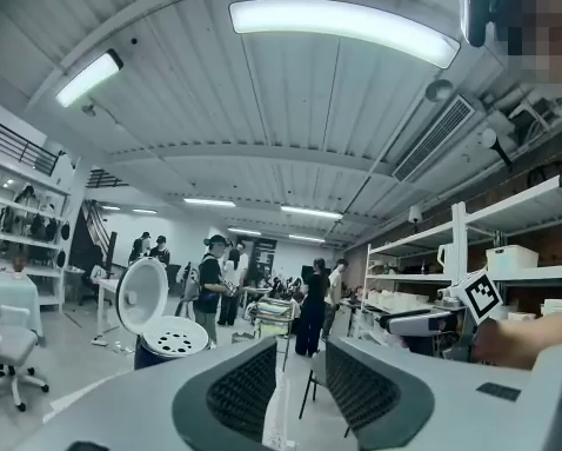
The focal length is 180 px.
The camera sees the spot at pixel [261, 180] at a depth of 344.2 cm.
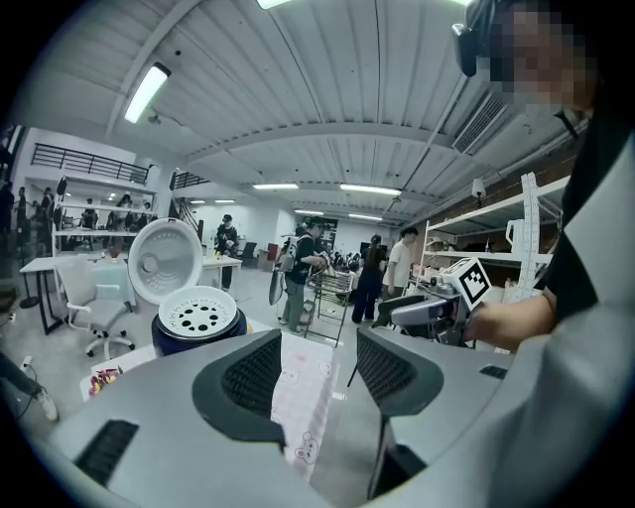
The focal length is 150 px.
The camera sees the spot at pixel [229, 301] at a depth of 44.1 cm.
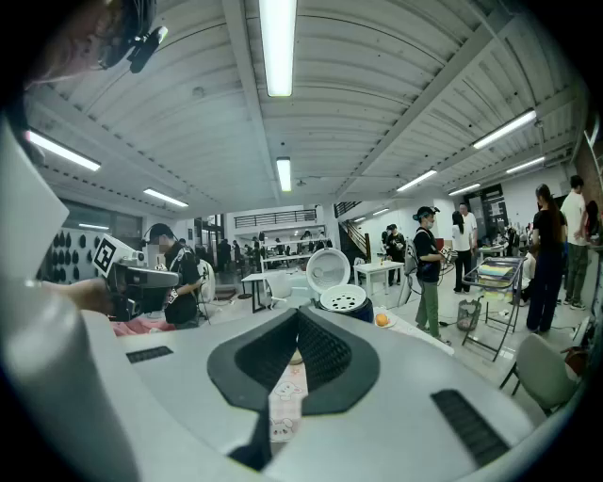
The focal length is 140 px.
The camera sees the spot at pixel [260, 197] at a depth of 393.1 cm.
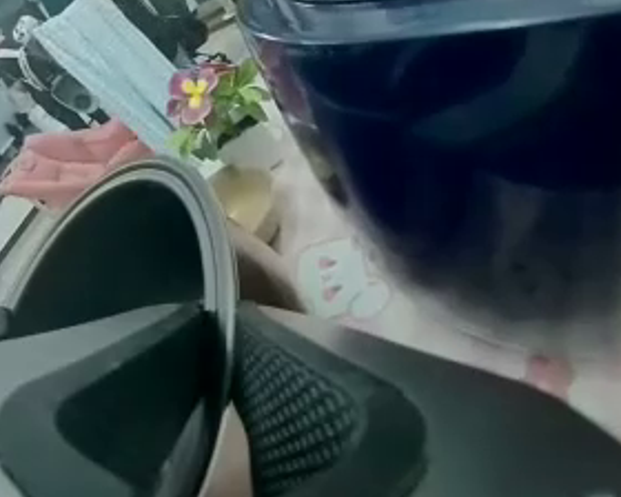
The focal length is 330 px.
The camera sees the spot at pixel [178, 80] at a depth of 28.5 cm.
